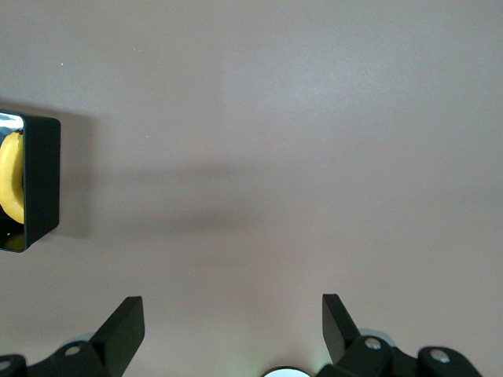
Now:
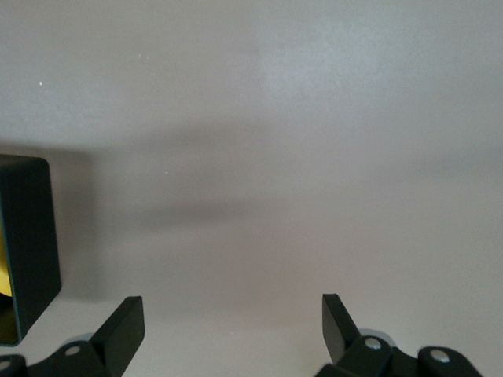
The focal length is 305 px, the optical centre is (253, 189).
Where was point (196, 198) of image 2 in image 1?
[168, 158]
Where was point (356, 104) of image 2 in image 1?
[289, 94]
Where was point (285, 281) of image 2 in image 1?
[233, 231]
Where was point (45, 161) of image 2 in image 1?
[58, 121]
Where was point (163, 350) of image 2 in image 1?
[134, 284]
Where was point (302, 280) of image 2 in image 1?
[247, 231]
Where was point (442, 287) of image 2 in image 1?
[358, 246]
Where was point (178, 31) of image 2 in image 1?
[163, 33]
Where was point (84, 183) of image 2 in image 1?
[85, 140]
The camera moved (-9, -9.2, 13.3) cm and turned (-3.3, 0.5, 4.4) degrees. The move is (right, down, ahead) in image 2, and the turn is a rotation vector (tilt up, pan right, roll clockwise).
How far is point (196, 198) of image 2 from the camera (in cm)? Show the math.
Match in image 1: (168, 158)
Lens distortion: small
Corrected for the turn = (168, 158) rotated by (3.3, -0.5, -4.4) degrees = (162, 147)
Shift in y = 147 - 198 = -51 px
Pixels from centre = 147 - 189 = -42 px
Depth = (focal length * move down - pixels from centre * move ahead) / shift = (305 * (-9.2) - (-42) * 13.3) / (-51) = (-2806 - (-558.6)) / (-51) = -2247.4 / (-51) = 44.1 cm
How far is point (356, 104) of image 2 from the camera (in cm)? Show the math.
Match in image 1: (289, 94)
Lens distortion: small
Corrected for the turn = (289, 94) rotated by (3.3, -0.5, -4.4) degrees = (279, 72)
Shift in x = 279 - 356 = -77 px
Pixels from centre = 279 - 253 = 26 px
Depth = (focal length * move right - pixels from centre * move ahead) / shift = (305 * (-9) - 26 * 13.3) / (-77) = (-2745 - 345.8) / (-77) = -3090.8 / (-77) = 40.1 cm
